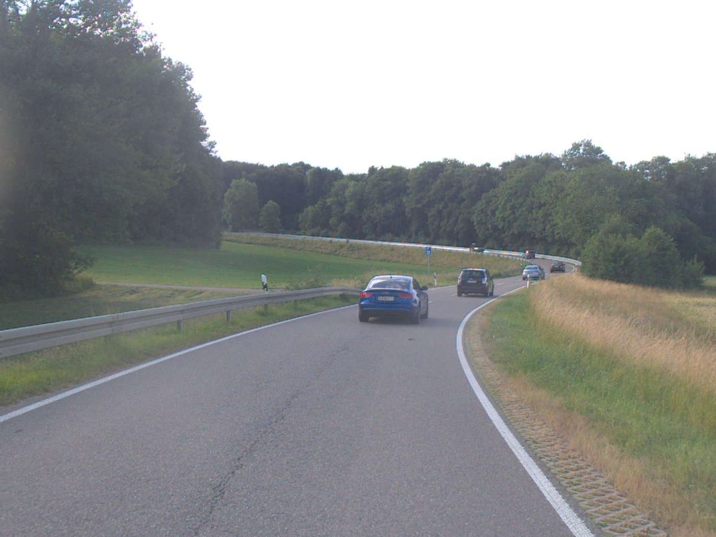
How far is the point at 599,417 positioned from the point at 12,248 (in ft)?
141

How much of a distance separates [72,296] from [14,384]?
128 feet

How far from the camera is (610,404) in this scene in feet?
31.5

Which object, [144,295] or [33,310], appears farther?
[144,295]

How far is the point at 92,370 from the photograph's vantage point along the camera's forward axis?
1161 centimetres

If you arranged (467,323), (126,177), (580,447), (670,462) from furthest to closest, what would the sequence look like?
(126,177) → (467,323) → (580,447) → (670,462)

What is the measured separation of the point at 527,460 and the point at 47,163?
3971 cm

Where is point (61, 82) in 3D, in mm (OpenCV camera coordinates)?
(-15630, -9358, 43981)

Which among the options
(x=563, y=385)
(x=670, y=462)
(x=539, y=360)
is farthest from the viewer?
(x=539, y=360)

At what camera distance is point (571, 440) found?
7.99 metres

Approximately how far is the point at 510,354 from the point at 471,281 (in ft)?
105

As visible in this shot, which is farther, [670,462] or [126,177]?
[126,177]

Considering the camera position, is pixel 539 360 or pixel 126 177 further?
pixel 126 177

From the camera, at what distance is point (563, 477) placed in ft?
21.1

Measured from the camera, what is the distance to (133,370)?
11959 millimetres

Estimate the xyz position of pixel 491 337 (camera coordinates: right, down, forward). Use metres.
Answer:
(3.39, 1.68, 21.10)

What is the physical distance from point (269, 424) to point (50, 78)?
129 ft

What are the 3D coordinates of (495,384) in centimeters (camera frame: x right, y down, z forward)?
(197, 159, 1191)

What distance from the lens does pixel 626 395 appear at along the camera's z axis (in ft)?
35.2

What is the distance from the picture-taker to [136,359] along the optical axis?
42.9 ft

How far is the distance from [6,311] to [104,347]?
3032 centimetres

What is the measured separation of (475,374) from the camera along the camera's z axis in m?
13.1

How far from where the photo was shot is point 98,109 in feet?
164
